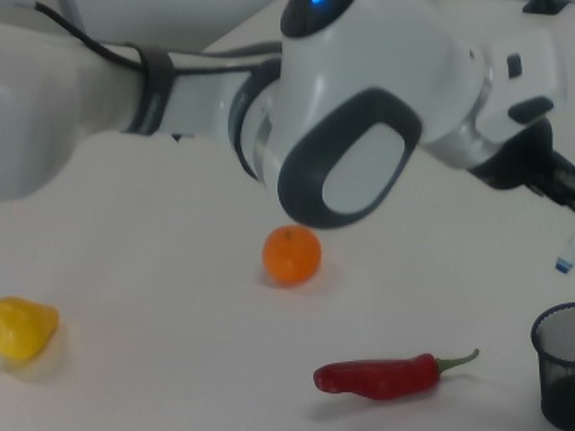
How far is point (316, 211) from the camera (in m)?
0.648
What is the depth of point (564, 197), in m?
0.798
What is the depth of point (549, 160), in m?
0.748
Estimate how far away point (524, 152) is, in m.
0.731
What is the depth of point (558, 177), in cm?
76.0
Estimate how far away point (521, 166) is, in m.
0.737
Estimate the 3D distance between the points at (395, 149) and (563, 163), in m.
0.173
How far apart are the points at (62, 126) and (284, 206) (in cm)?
16.3
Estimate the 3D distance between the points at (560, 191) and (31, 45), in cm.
42.4
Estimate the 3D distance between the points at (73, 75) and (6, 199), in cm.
8.2
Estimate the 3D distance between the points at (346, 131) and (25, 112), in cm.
20.1
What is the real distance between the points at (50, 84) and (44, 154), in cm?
4.0
